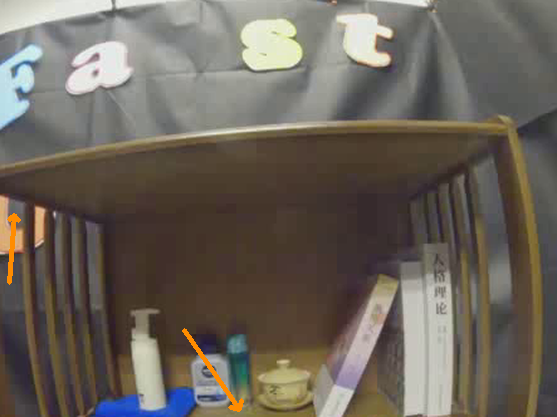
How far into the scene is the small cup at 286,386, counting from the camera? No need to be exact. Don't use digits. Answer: fifty-four centimetres
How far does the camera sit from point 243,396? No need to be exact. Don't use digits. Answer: fifty-nine centimetres
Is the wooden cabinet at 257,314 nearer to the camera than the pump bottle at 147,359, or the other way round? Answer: the pump bottle
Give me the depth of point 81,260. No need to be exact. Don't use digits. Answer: fifty-eight centimetres
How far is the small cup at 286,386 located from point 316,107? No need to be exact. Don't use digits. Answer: ninety centimetres
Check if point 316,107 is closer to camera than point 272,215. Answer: no
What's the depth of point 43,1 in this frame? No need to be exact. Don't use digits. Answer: one hundred twenty-five centimetres
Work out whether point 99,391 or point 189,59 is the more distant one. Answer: point 189,59
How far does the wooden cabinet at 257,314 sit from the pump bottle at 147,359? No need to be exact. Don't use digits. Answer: twenty centimetres
